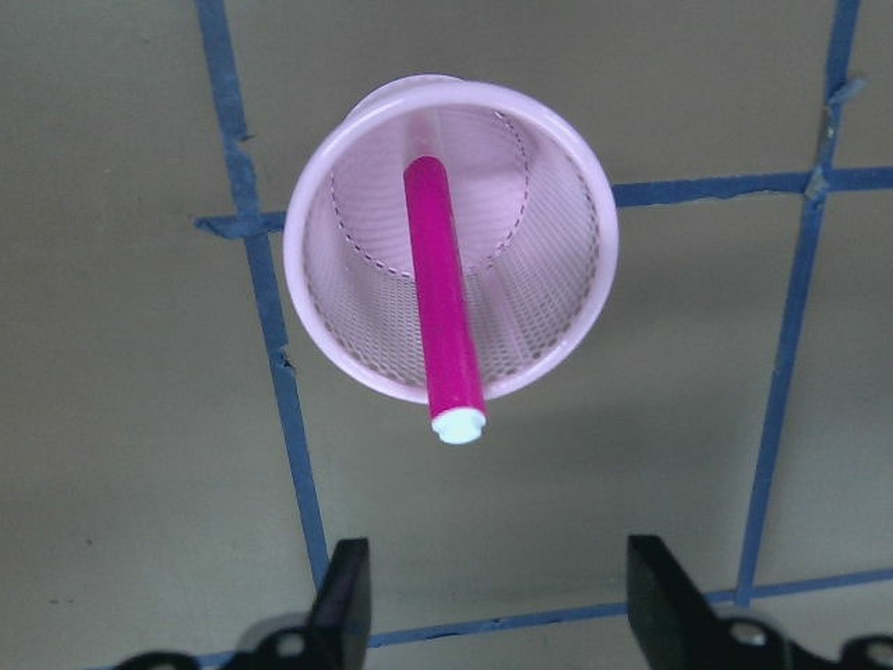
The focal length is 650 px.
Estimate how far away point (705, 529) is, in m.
0.358
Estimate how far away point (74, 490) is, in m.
0.309
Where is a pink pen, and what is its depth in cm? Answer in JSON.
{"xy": [456, 405], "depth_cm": 17.6}
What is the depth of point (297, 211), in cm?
16.6
